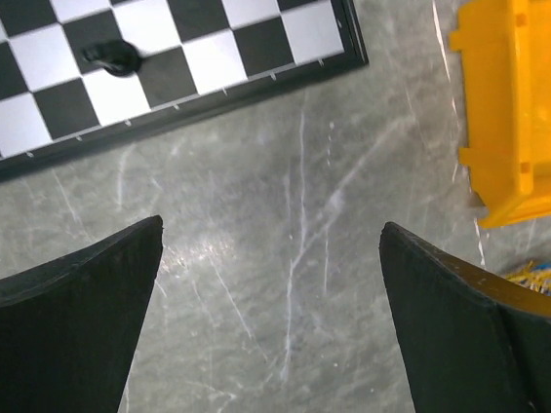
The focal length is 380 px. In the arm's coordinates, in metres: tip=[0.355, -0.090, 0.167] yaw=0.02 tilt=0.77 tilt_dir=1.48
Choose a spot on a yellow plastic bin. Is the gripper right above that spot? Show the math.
Yellow plastic bin: at (526, 37)
Going straight down, the gripper lands at: (259, 180)
Gap right in the picture ≈ 0.155 m
Gap up in the picture ≈ 0.094 m
Picture right, in the arm's axes = (cos(yaw), sin(yaw)) = (cos(0.02), sin(0.02)) = (1.000, 0.020)
Picture up, in the arm's axes = (-sin(yaw), cos(yaw)) = (-0.020, 1.000)
Move = gap right · picture right + gap up · picture up = 0.155 · (1.000, 0.020) + 0.094 · (-0.020, 1.000) = (0.153, 0.097) m
Target = tip + move = (0.355, -0.090) + (0.153, 0.097) = (0.508, 0.007) m
Distance to move = √(0.153² + 0.097²) = 0.181 m
Lined up (within 0.02 m)? 0.181 ≥ 0.02, so no
